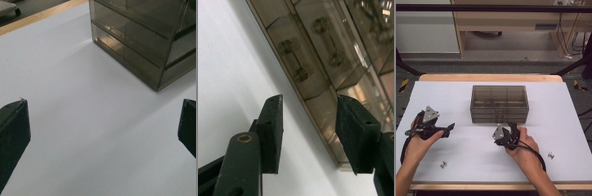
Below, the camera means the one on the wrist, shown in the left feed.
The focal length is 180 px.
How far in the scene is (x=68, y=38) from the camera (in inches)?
11.38

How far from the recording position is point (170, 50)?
0.539 feet

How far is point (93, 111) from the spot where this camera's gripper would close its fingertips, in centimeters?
8.6

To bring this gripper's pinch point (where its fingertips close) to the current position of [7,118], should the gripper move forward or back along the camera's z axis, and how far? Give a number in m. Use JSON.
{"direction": "back", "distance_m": 0.040}

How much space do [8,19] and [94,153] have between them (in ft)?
6.010

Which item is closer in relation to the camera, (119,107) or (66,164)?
(66,164)

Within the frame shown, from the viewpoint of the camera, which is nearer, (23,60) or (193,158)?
(193,158)

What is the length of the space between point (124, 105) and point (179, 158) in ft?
0.242

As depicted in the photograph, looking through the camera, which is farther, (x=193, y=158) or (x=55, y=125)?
(x=55, y=125)

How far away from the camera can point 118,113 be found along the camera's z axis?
19.6 cm

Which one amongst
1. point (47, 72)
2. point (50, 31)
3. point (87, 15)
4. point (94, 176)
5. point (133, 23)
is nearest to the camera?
point (94, 176)

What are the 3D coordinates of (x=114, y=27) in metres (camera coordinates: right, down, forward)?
(0.020, -0.084, 0.213)

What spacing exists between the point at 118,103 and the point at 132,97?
19 millimetres

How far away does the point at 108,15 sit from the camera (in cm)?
21.2

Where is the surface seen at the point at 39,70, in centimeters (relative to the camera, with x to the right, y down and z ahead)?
(-8.3, -3.9, 24.6)

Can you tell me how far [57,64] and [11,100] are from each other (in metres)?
0.081

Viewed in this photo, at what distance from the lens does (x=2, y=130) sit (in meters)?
0.068

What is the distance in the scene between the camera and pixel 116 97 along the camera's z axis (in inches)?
8.25

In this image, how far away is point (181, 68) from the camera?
0.209m

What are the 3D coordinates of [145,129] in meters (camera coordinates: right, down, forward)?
(0.047, 0.032, 0.183)

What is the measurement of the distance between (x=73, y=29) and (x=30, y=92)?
0.149 meters

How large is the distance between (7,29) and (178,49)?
0.340 m

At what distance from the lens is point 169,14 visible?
0.474 feet

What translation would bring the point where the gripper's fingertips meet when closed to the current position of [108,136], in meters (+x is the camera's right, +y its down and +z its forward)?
(0.010, 0.031, 0.066)

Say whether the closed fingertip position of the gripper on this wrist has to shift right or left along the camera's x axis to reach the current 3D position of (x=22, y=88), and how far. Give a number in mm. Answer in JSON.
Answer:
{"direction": "left", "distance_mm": 101}

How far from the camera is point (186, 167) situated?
15.9 centimetres

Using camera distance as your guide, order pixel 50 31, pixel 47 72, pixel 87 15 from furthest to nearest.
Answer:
pixel 87 15 > pixel 50 31 > pixel 47 72
